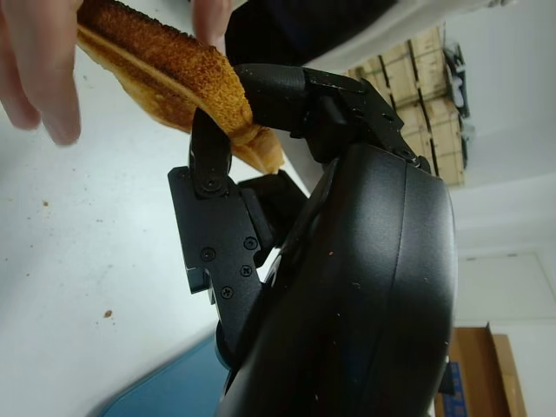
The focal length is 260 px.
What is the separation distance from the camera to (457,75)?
6.845 feet

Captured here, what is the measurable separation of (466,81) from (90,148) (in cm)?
292.7

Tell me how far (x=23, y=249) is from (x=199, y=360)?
0.607 ft

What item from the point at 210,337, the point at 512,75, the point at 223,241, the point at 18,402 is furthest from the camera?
the point at 512,75

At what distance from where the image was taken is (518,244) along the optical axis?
2.727m

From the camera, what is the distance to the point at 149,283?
244mm

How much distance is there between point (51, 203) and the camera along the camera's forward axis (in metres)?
0.189

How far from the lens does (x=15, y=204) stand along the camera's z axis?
171mm

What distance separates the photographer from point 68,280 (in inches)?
7.52

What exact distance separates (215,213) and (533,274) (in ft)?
11.786

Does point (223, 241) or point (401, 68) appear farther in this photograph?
point (401, 68)

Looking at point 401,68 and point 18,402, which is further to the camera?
point 401,68

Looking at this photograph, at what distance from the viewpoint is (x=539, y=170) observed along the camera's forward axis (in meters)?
2.335

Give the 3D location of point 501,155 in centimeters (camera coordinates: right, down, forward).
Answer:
(219.2, -45.9, 242.0)

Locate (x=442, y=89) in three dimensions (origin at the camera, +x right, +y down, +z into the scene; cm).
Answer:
(146.6, -96.0, 218.3)

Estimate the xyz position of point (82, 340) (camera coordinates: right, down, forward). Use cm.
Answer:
(-13.9, 10.2, 19.3)

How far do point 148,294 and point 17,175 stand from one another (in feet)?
0.448

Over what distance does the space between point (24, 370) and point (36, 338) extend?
0.019 m

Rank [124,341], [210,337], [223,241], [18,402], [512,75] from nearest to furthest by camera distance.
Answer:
[223,241] < [18,402] < [124,341] < [210,337] < [512,75]

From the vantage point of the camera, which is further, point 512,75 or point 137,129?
point 512,75

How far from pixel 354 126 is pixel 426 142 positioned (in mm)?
2811

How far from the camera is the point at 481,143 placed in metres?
2.449

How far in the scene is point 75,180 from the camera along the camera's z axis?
0.669ft
